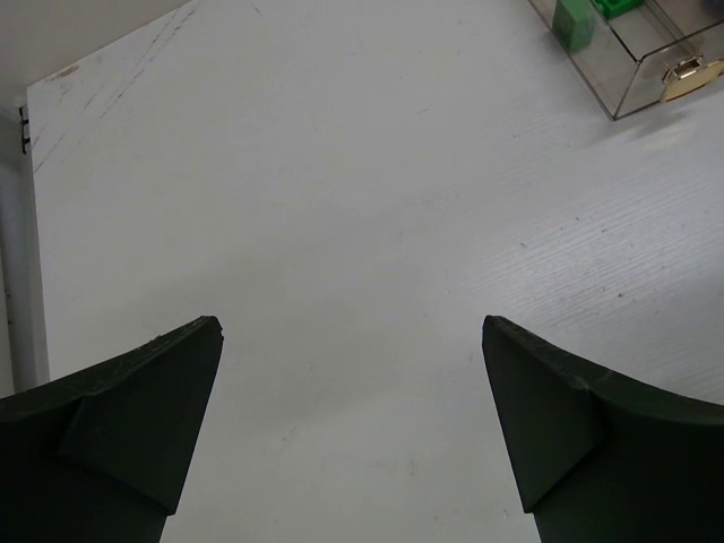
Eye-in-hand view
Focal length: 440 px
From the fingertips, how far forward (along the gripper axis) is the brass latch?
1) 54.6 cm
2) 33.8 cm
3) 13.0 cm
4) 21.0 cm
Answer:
4) 21.0 cm
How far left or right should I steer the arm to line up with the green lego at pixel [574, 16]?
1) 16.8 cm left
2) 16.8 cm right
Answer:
2) 16.8 cm right
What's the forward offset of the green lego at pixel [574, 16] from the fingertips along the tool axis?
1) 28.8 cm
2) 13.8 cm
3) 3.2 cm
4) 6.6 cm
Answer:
1) 28.8 cm
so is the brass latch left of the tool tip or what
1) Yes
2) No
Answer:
2) No
